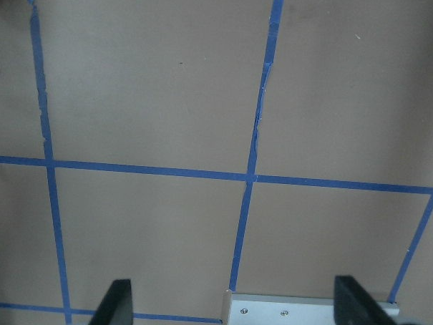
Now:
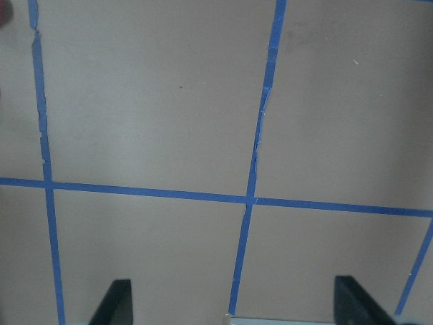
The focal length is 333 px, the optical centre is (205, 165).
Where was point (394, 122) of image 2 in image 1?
[395, 98]
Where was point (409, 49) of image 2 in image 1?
[411, 23]
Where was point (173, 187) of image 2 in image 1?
[174, 164]
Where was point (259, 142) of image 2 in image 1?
[259, 119]
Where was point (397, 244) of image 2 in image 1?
[396, 221]
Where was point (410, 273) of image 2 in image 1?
[408, 250]
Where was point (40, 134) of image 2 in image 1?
[40, 111]
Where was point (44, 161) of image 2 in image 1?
[44, 139]
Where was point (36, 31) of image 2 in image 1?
[33, 6]
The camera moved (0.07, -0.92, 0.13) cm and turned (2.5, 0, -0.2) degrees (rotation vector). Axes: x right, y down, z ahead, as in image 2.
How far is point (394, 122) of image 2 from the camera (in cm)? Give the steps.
Match in image 1: (395, 98)
Lens distortion: small
With the camera's turn undone = (395, 98) rotated by (-2.5, 0, 0.2) degrees = (394, 114)
Shift in y = 114 − 122 = -8 px, too small to triangulate
Estimated depth ≈ 36.9 cm
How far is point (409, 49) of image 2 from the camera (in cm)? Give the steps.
Match in image 1: (411, 23)
Lens distortion: small
With the camera's turn undone = (411, 23) rotated by (-2.5, 0, 0.2) degrees = (408, 41)
Shift in y = 41 − 49 = -8 px, too small to triangulate
Estimated depth ≈ 34.1 cm
